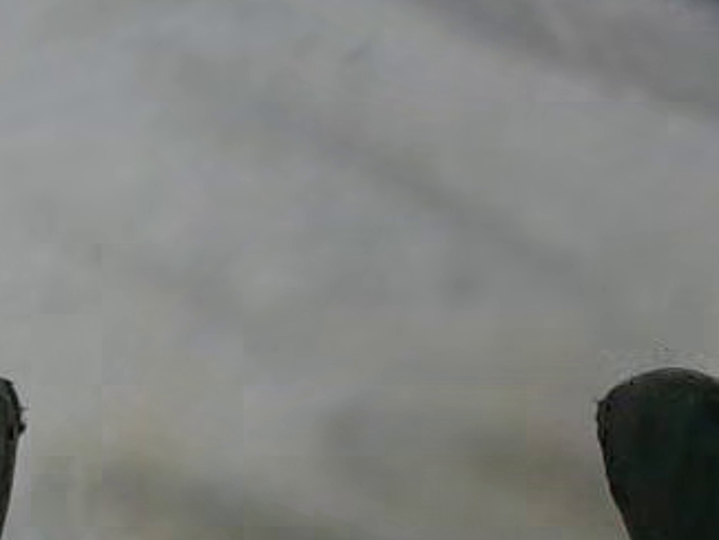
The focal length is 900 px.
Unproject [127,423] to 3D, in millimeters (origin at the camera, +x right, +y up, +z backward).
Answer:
(-36, -24, -137)

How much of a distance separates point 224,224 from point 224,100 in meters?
0.038

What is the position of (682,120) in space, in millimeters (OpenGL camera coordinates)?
(58, 27, -175)

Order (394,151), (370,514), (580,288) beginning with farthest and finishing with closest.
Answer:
(394,151), (580,288), (370,514)

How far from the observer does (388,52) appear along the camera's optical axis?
0.641ft

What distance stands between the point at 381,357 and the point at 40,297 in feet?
0.213

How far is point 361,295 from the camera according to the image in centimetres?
14.8

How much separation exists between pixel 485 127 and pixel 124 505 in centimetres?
9.6

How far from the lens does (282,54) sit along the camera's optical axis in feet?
0.649

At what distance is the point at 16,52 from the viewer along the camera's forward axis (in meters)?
0.230

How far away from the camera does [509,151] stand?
17.0 cm

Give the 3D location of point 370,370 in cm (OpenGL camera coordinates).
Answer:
(0.2, -1.5, -13.8)

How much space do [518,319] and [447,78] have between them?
65 mm

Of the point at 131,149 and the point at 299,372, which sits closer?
the point at 299,372

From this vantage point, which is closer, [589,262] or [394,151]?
[589,262]

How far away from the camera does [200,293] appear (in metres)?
0.152

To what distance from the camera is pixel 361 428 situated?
0.132 m

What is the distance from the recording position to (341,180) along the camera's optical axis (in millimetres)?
168

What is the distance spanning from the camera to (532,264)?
15.0 centimetres

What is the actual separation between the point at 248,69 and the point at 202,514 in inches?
4.10

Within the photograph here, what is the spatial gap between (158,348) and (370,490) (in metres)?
0.044

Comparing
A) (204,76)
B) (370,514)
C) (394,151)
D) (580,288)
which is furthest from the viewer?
(204,76)
